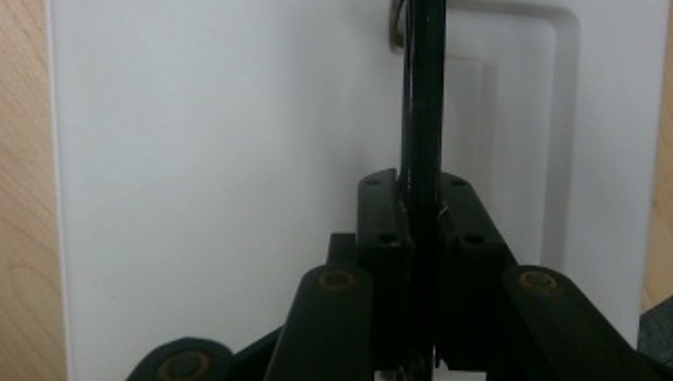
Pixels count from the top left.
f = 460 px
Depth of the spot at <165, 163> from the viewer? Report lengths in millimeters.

I'd say 165 millimeters.

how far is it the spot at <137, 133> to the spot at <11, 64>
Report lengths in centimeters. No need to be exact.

4 centimeters or so.

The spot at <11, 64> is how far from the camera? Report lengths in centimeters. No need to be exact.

Depth: 16 centimeters.

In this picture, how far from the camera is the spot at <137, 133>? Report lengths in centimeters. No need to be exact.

It's about 16 centimeters away.

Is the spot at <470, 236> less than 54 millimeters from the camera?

no

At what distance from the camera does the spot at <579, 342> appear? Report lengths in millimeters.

It's 59 millimeters away.

